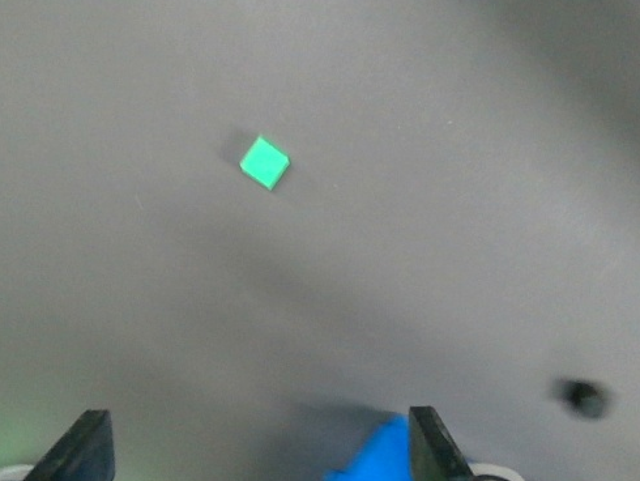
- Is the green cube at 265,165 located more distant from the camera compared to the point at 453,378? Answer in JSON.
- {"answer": false}
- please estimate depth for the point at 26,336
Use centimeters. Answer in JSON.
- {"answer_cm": 57.4}
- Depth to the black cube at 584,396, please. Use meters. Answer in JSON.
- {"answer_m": 0.645}
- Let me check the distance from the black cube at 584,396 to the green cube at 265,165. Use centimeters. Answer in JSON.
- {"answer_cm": 49.2}
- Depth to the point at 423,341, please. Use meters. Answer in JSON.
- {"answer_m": 0.617}
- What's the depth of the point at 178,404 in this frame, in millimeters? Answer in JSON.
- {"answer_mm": 618}
